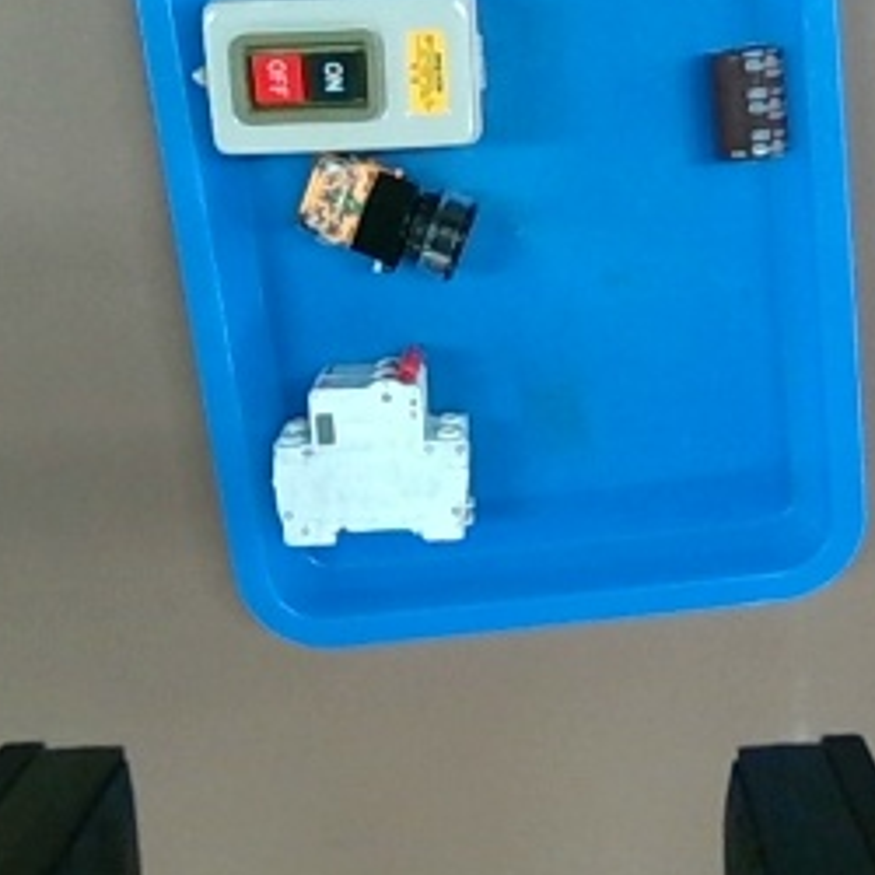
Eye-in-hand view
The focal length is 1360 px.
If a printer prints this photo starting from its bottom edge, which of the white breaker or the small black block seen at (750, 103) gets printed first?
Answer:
the white breaker
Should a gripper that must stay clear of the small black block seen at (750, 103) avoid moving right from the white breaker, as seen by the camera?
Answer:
yes
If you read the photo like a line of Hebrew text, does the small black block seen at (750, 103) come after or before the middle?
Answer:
before
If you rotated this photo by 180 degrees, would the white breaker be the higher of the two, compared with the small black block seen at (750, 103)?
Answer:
yes
